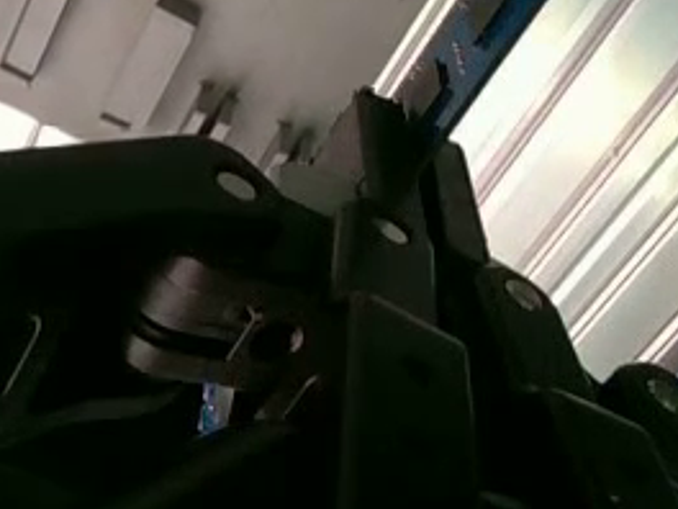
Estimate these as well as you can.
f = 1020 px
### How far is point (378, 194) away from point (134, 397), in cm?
4.4 centimetres

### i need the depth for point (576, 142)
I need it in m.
0.427 metres

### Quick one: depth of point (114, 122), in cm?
40.4 centimetres

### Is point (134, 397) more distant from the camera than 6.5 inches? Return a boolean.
false

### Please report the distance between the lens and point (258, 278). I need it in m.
0.109 metres

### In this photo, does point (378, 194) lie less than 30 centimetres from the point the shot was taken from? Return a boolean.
true

